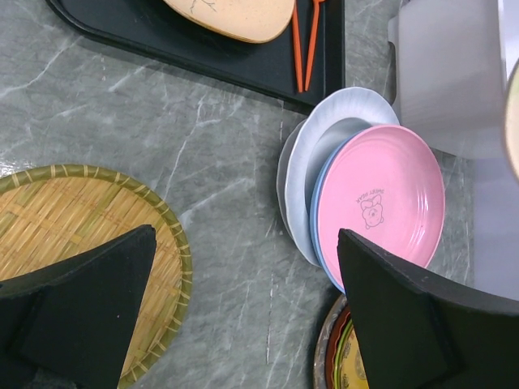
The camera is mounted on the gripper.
To tow the pink plate at pixel (383, 192) closer to the centre of the photo, which side of it should the rope be tied to, right or left?
A) left
B) right
Answer: A) left
Which direction of camera yaw, left or right, would bring the pink plate at pixel (383, 192) closer to the middle of the image?
A) right
B) left
Answer: A) right
